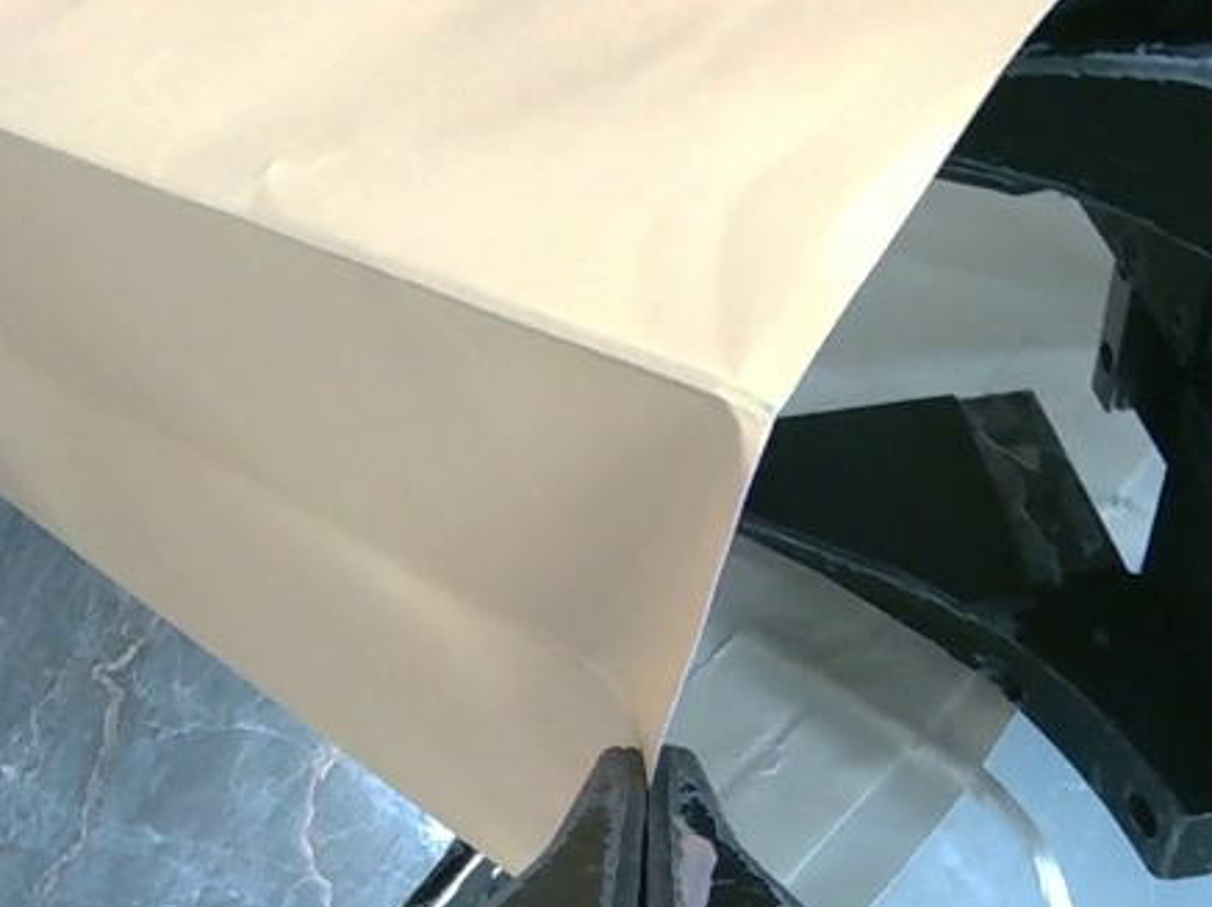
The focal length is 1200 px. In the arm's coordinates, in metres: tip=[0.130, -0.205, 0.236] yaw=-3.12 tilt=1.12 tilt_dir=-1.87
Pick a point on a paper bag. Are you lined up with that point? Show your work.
Paper bag: pixel (345, 251)
Going straight down, the gripper lands at: (213, 779)
Gap right in the image ≈ -0.045 m, after correcting for the viewing angle (in raw pixels, the point is right of the landing spot)
Gap up in the image ≈ 0.052 m
Image right, in the arm's axes = (cos(yaw), sin(yaw)) = (cos(-3.12), sin(-3.12)) = (-1.000, -0.022)
Image up, in the arm's axes = (-sin(yaw), cos(yaw)) = (0.022, -1.000)
Move = gap right × image right + gap up × image up = -0.045 × (-1.000, -0.022) + 0.052 × (0.022, -1.000) = (0.046, -0.051) m
Goal = tip + move = (0.130, -0.205) + (0.046, -0.051) = (0.176, -0.256) m
Distance to move = √(0.046² + (-0.051)²) = 0.069 m
Lined up (within 0.02 m)? 0.069 ≥ 0.02, so no
